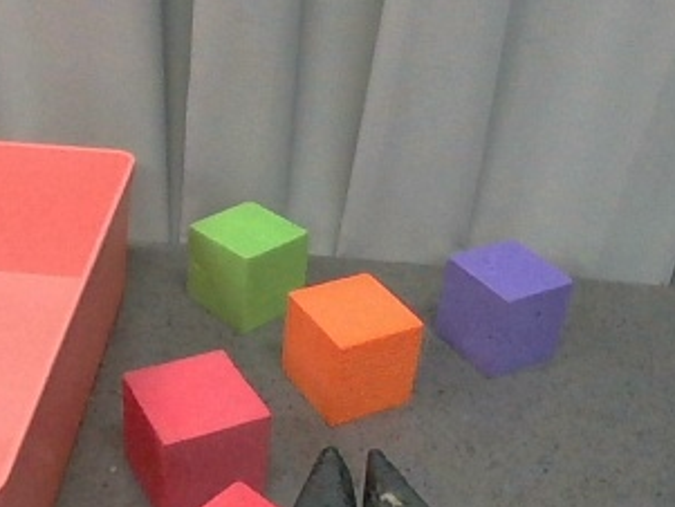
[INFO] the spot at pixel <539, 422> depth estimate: 56.3 cm
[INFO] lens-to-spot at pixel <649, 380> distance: 61.8 cm
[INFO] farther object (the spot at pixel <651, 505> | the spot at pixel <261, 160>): the spot at pixel <261, 160>
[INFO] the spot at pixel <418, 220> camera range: 70.2 cm
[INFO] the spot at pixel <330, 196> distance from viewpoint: 71.0 cm
